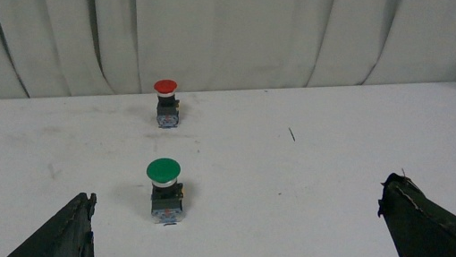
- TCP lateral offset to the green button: Left by 0.04 metres.
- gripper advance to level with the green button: 0.24 metres.
